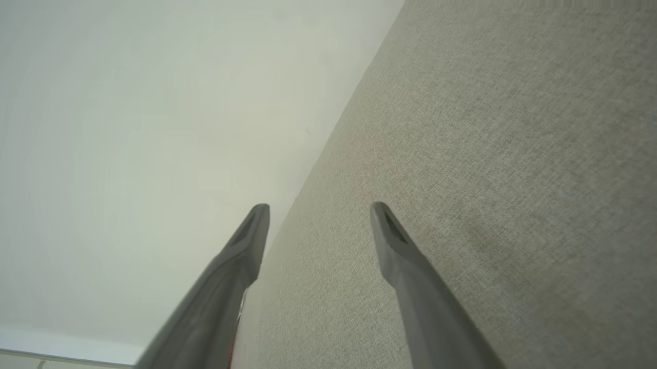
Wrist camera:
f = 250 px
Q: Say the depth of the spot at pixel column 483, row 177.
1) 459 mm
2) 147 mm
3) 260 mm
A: 2)
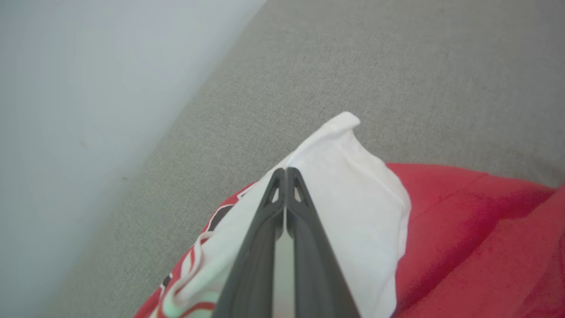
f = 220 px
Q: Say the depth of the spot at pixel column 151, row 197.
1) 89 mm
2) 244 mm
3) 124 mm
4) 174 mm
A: 2)
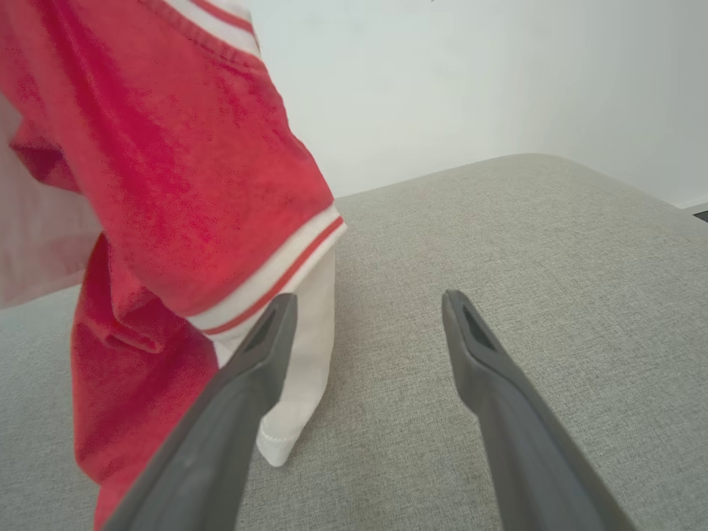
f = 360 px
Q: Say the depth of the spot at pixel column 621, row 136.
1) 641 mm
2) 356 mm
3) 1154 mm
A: 1)
